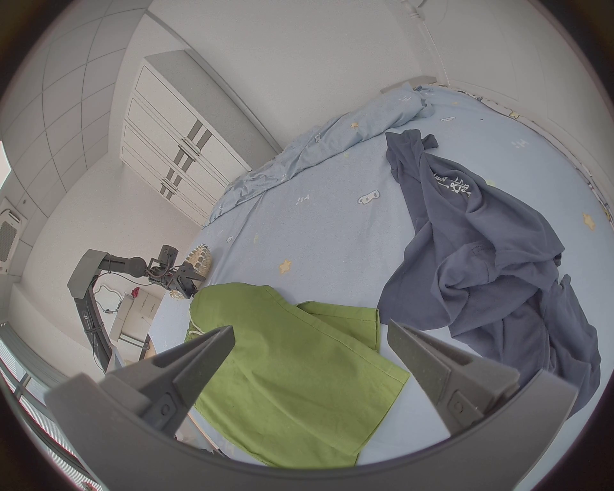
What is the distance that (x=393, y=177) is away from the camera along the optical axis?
33.4 centimetres

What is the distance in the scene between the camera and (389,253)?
245mm

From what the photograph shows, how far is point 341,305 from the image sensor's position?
230mm

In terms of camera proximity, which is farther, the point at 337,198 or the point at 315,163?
the point at 315,163

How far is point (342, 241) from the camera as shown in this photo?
12.42 inches

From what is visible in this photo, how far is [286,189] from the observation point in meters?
0.651

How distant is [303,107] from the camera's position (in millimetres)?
1233

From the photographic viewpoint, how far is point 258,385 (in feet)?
0.568

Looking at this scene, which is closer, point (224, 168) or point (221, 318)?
point (221, 318)

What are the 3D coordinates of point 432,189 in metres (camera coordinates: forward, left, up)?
(0.218, -0.201, 0.090)

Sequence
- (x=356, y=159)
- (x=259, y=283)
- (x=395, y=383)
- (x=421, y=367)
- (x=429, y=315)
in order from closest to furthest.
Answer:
(x=421, y=367) < (x=395, y=383) < (x=429, y=315) < (x=259, y=283) < (x=356, y=159)

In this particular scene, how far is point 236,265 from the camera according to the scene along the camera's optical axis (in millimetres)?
510

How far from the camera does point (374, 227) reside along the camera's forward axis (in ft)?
0.951

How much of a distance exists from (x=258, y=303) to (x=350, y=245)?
19.3 centimetres

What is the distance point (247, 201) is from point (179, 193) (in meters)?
1.584

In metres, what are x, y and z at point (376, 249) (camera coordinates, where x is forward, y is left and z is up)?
(0.263, -0.116, -0.007)

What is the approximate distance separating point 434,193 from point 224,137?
1507 millimetres

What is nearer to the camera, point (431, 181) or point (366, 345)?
point (366, 345)

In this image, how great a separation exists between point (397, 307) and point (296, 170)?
645mm

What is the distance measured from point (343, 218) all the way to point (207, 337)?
1.079 feet

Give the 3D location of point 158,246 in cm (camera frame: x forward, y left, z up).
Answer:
(227.7, 256.1, -0.7)

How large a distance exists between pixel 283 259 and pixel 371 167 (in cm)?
33.3

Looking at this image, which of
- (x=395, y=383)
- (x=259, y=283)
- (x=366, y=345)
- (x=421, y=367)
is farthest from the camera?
(x=259, y=283)
